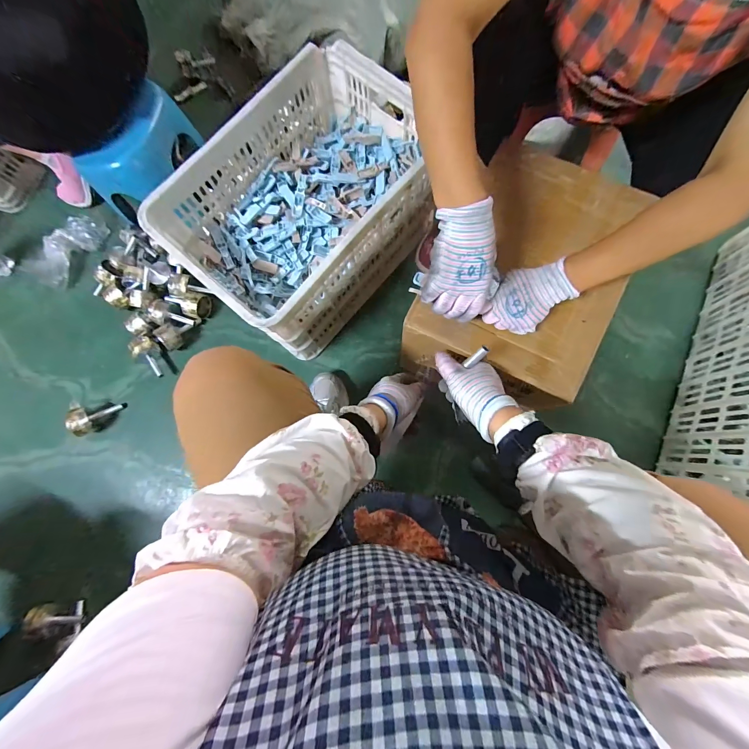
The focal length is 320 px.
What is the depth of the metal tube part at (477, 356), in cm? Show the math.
Opposite edges: (464, 367), (488, 348)
Real size ≈ 4.5 cm
Size in the image = √((488 - 464)² + (367 - 348)²) = 31 px
Depth = focal length × real size / size in the image = 320 × 4.5 / 31 = 46.5 cm
